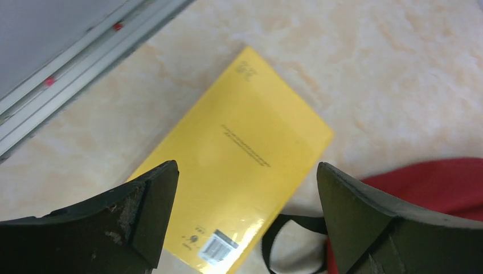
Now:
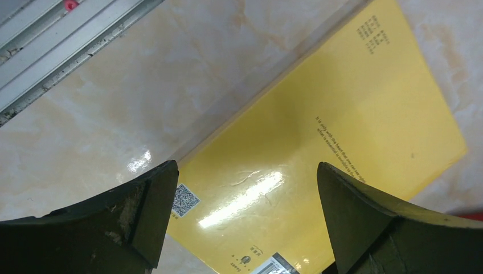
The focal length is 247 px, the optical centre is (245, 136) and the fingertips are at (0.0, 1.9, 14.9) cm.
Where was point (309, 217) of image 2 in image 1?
[236, 198]
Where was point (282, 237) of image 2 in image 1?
[218, 215]
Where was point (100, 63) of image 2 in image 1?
[73, 111]
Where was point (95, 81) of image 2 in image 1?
[71, 123]
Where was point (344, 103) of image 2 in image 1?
[239, 113]
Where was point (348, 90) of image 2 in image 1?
[240, 105]
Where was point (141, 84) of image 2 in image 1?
[102, 121]
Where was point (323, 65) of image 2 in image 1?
[220, 92]
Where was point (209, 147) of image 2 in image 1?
[154, 155]
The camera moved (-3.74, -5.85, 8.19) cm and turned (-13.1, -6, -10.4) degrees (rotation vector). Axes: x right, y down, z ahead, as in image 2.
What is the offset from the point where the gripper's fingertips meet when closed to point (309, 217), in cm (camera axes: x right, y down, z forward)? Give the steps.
In image 1: (236, 198)
Lens distortion: small
With the camera's turn undone = (236, 198) rotated by (13.1, 6, 10.4) degrees = (256, 140)
Disparity in y = 140 - 217 = -77 px
Pixels from centre = 140 - 136 = 4 px
Depth = (focal length * move down - pixels from centre * move ahead) / disparity = (247 * (-5.85) - 4 * 8.19) / (-77) = (-1444.95 - 32.76) / (-77) = -1477.71 / (-77) = 19.2 cm
Right of the camera = (x - centre x) * depth / focal length = (309 - 245) * 19.2 / 247 = 5.0 cm
Down from the camera = (y - centre y) * depth / focal length = (217 - 136) * 19.2 / 247 = 6.3 cm
Offset = (right, down, depth) - fingertips = (5.0, 6.3, 19.2) - (0.0, 1.9, 14.9) = (5.0, 4.4, 4.3) cm
Would closing now pinch that exact spot? no
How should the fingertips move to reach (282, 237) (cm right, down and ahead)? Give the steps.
In image 1: (218, 215)
Lens distortion: small
With the camera's turn undone = (218, 215) rotated by (13.1, 6, 10.4) degrees = (236, 152)
Disparity in y = 152 - 237 = -85 px
Pixels from centre = 152 - 136 = 16 px
Depth = (focal length * move down - pixels from centre * move ahead) / disparity = (247 * (-5.85) - 16 * 8.19) / (-85) = (-1444.95 - 131.04) / (-85) = -1575.99 / (-85) = 18.5 cm
Right of the camera = (x - centre x) * depth / focal length = (282 - 245) * 18.5 / 247 = 2.8 cm
Down from the camera = (y - centre y) * depth / focal length = (237 - 136) * 18.5 / 247 = 7.6 cm
Offset = (right, down, depth) - fingertips = (2.8, 7.6, 18.5) - (0.0, 1.9, 14.9) = (2.8, 5.7, 3.6) cm
Would closing now pinch that exact spot? no
